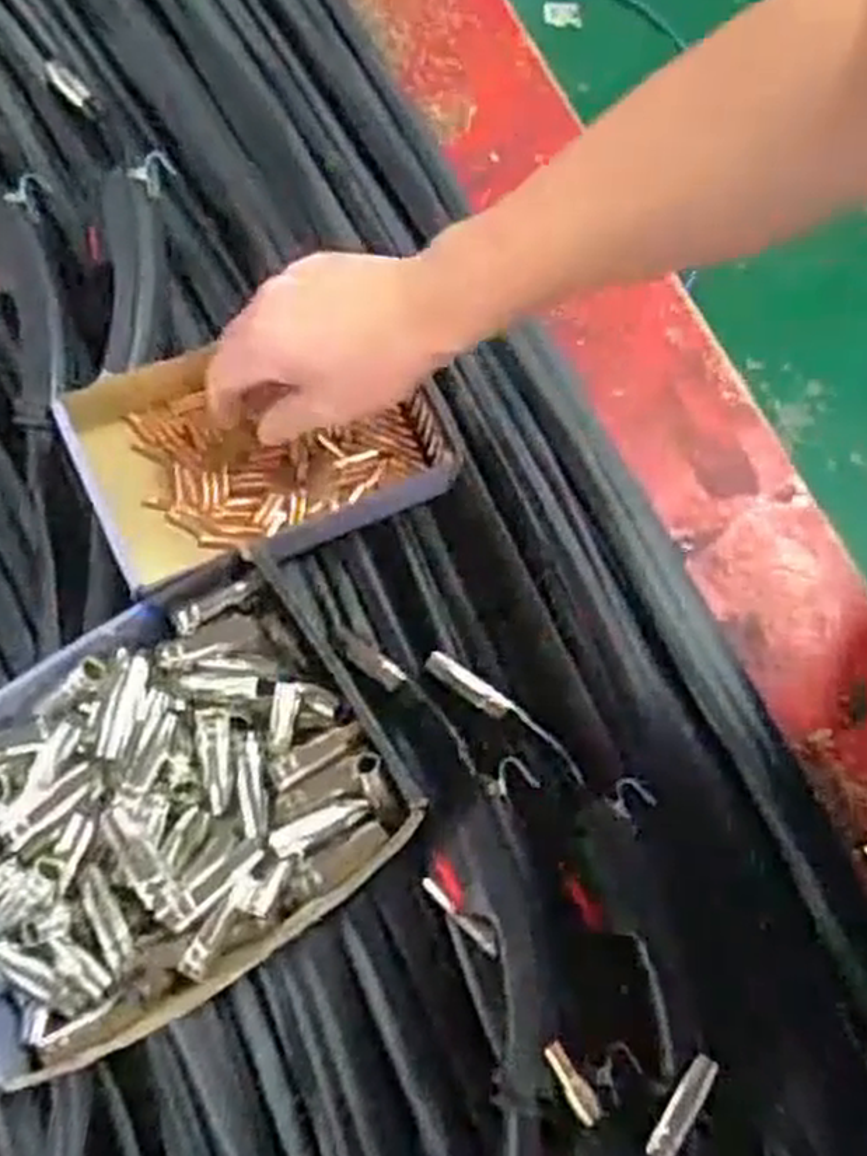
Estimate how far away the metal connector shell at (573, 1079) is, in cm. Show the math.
Opposite edges: (550, 1043), (595, 1125)
Physical span ≈ 4.0 cm
Span in pixels = √((595 − 550)² + (1125 − 1043)²) = 94 px
Focal length ≈ 1090 px
Depth = focal length × physical span ÷ span in pixels = 1090 × 4.0 ÷ 94 = 46.4 cm
